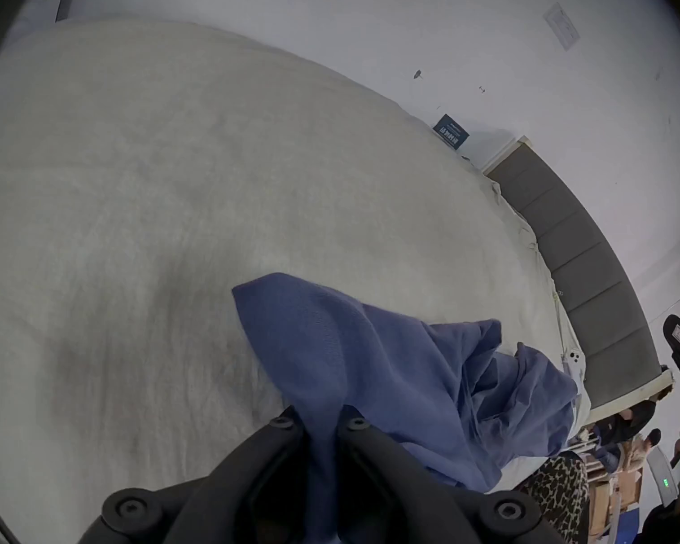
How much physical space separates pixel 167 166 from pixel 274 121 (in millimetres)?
154

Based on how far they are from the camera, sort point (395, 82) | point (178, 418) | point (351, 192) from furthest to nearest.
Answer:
point (395, 82)
point (351, 192)
point (178, 418)

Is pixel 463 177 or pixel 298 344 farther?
pixel 463 177

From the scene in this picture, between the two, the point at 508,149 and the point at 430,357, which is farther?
the point at 508,149

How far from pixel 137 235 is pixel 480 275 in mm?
418

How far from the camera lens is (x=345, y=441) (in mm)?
72

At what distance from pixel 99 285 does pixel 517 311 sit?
1.835 feet

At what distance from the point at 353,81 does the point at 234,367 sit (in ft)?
3.399

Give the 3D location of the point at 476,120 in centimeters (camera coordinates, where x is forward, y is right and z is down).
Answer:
(98.3, 66.0, -73.7)

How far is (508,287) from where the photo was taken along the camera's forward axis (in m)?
0.426

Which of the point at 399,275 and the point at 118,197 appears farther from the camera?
the point at 399,275

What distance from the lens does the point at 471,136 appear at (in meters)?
1.055

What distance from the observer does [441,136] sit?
3.493ft

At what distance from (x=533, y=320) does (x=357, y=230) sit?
1.555ft

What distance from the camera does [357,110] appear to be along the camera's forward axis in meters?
0.470

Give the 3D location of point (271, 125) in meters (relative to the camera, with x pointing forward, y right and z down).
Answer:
(0.251, -0.074, -0.168)

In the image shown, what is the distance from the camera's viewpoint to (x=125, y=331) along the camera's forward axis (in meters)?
0.091

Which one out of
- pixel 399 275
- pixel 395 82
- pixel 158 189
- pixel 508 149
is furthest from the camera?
pixel 508 149

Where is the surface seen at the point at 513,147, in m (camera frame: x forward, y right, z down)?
(1.002, 0.871, -0.641)

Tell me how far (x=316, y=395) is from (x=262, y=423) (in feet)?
0.114

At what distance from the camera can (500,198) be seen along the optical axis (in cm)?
88.9

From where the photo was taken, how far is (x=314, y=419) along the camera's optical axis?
89 mm

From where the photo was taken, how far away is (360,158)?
32.2cm
